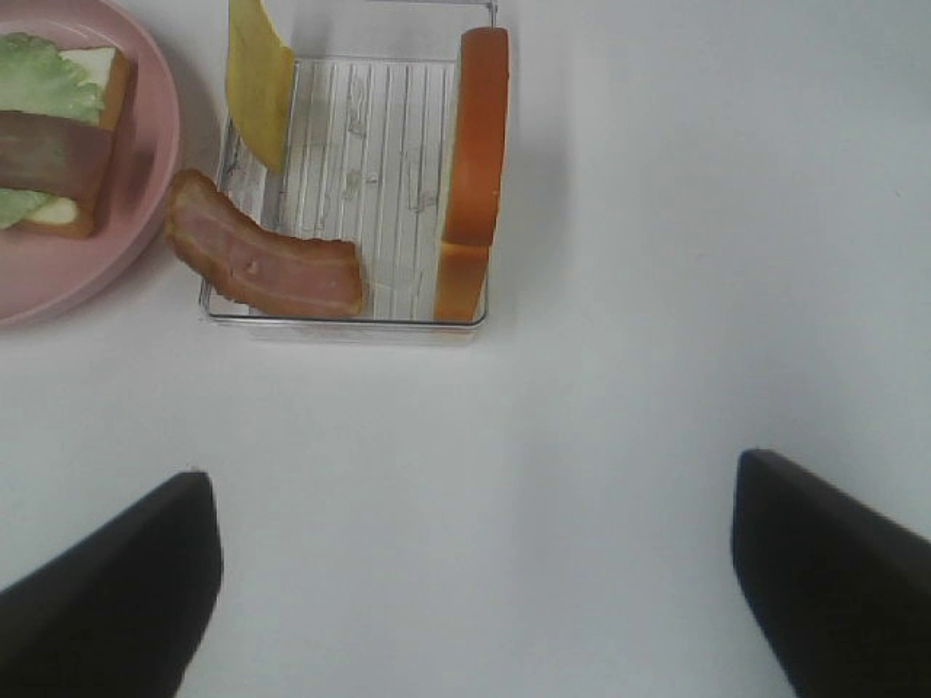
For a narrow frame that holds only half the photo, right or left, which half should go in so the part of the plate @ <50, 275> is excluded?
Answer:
right
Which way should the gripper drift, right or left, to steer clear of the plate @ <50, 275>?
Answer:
right
